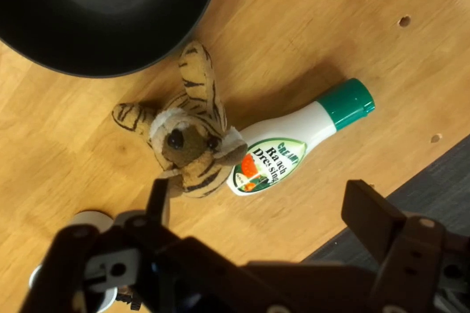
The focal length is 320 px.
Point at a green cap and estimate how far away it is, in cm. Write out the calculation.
Position in the image: (347, 102)
Endpoints: (336, 86), (357, 119)
Span in pixels = √((357 - 336)² + (119 - 86)²) = 39 px
Real span ≈ 3.4 cm
Distance = focal length · real span / span in pixels = 320 · 3.4 / 39 = 27.9 cm
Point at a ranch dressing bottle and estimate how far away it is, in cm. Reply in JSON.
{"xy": [280, 137], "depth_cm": 28.5}
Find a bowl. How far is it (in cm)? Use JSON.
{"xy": [94, 36], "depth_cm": 26.2}
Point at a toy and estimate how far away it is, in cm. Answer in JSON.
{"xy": [198, 147], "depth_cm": 20.4}
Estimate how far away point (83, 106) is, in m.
0.304
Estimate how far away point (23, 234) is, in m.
0.367
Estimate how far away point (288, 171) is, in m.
0.297
